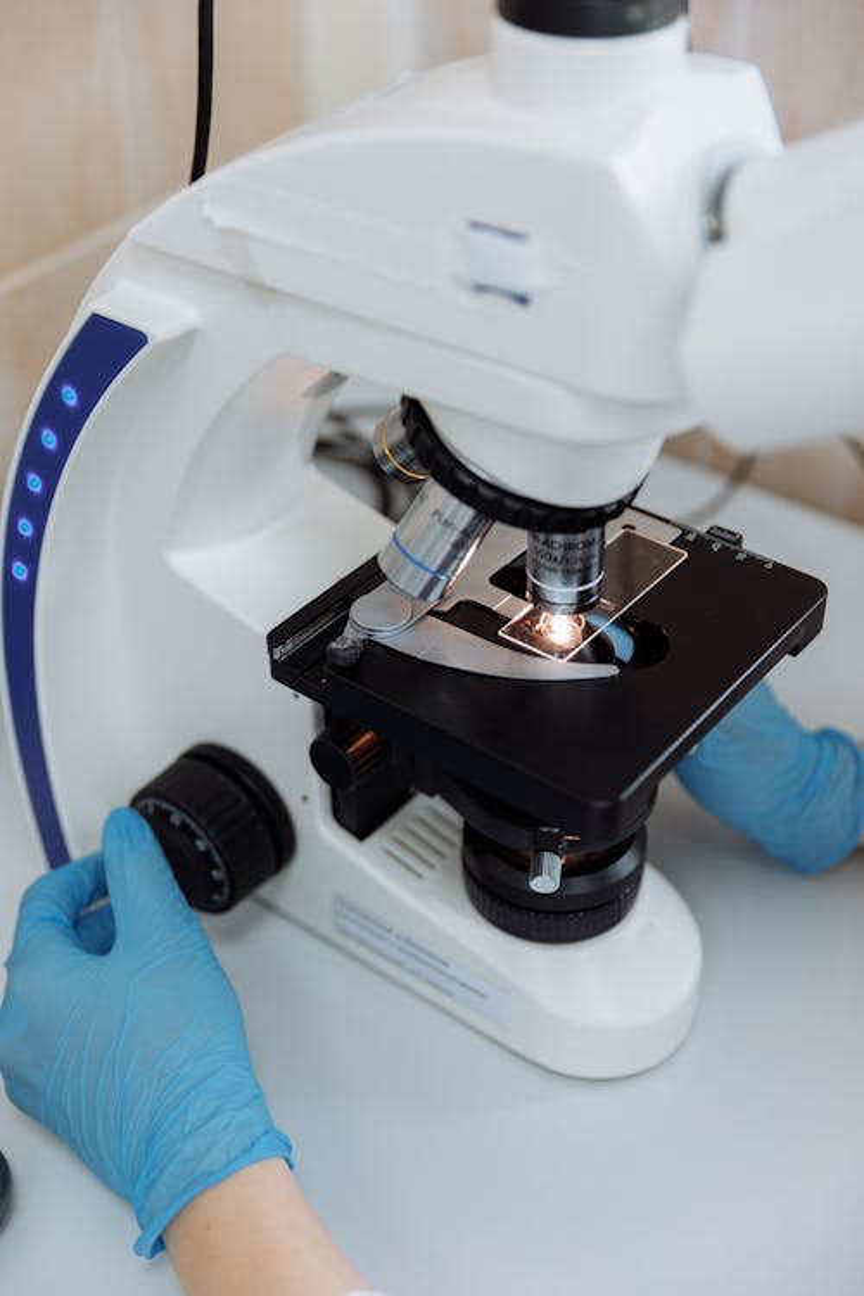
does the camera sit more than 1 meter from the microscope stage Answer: no
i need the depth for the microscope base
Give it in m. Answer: 0.739 meters
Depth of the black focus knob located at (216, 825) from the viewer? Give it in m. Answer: 0.755 meters
